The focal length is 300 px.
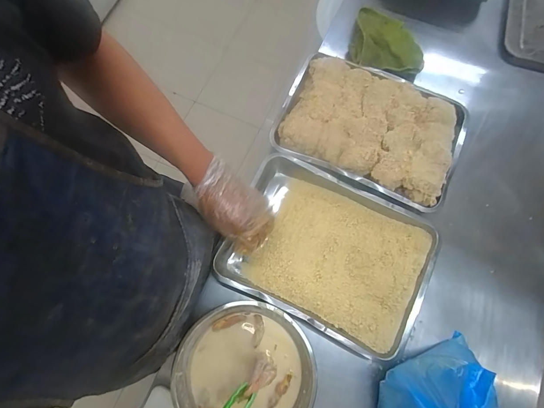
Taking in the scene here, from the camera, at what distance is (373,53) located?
75.4cm

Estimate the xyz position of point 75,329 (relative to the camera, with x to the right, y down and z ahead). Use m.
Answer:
(-0.161, 0.103, 0.246)

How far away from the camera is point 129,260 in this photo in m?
0.283

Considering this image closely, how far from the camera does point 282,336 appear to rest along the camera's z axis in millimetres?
542

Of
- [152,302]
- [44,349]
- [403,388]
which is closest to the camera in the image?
[44,349]

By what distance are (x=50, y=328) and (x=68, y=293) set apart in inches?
1.07

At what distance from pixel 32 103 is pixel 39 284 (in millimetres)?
125

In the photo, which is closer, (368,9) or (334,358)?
(334,358)

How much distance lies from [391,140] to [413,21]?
0.409 meters

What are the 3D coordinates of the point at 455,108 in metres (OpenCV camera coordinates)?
(0.407, -0.209, 0.682)

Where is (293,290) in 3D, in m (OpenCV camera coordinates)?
(0.041, 0.167, 0.581)

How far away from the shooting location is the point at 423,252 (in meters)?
0.591

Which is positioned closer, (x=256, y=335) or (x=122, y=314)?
(x=122, y=314)

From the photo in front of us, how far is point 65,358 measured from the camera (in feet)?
0.795

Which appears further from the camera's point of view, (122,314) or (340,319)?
(340,319)

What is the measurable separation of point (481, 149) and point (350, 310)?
1.636 ft

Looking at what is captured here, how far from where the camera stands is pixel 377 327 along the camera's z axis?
55.7 cm

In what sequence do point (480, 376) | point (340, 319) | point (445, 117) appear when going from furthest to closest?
point (445, 117)
point (340, 319)
point (480, 376)

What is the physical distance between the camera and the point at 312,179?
64.1cm

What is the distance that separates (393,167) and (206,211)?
0.375 meters

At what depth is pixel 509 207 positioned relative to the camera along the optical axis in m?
0.665

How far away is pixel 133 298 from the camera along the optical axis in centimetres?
28.6

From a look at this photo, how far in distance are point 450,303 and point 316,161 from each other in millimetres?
395
